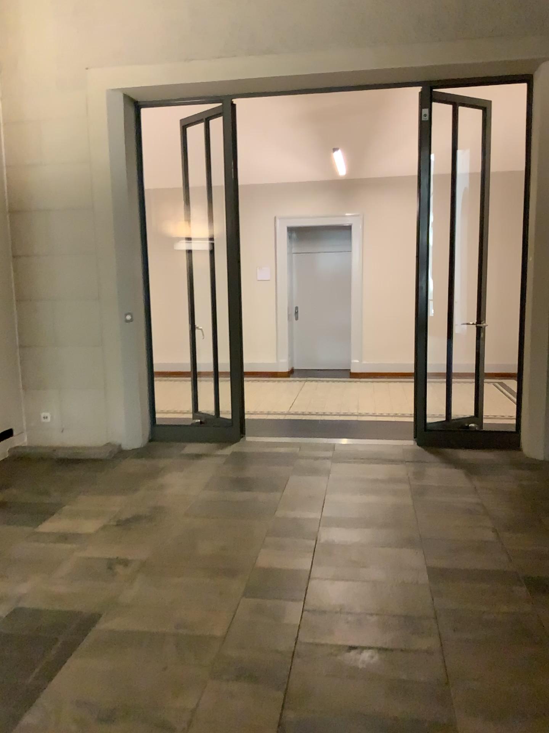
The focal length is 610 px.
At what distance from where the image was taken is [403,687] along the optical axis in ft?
7.44

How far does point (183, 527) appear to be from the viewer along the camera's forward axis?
376 centimetres

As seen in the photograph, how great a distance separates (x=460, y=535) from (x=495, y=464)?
143 centimetres

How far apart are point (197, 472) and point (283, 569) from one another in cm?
173

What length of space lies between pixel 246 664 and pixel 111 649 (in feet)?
1.91

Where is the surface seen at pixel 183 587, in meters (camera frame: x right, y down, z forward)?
(-0.45, 1.14, 3.04)

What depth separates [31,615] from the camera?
282 centimetres

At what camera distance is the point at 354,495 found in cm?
421

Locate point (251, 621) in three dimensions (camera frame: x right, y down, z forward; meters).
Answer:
(-0.10, 1.17, 2.72)

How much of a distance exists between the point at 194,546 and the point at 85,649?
3.28 ft

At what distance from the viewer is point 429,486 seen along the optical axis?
434cm

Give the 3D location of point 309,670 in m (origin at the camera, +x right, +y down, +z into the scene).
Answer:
(0.14, 1.22, 2.38)

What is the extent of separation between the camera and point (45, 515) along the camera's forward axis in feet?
13.1

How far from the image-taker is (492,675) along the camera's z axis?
2.31 m

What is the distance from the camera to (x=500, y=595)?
287 centimetres

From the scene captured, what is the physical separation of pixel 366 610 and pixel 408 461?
2281 mm

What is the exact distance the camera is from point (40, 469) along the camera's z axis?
16.1ft
